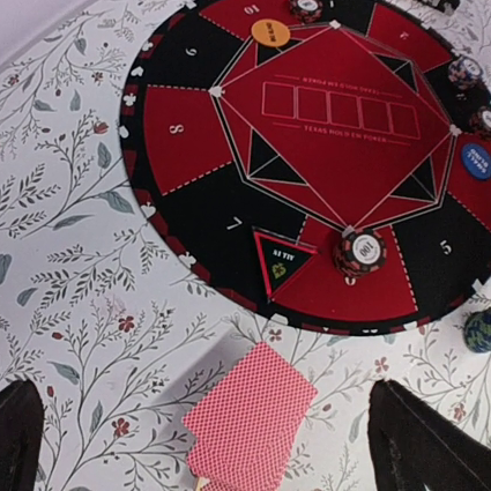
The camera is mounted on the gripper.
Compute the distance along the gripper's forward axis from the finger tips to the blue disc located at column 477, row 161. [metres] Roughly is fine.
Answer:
~0.31m
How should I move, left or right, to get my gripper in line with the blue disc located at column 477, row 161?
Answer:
right
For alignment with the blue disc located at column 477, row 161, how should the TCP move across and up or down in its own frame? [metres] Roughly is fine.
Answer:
right 0.32m and down 0.03m
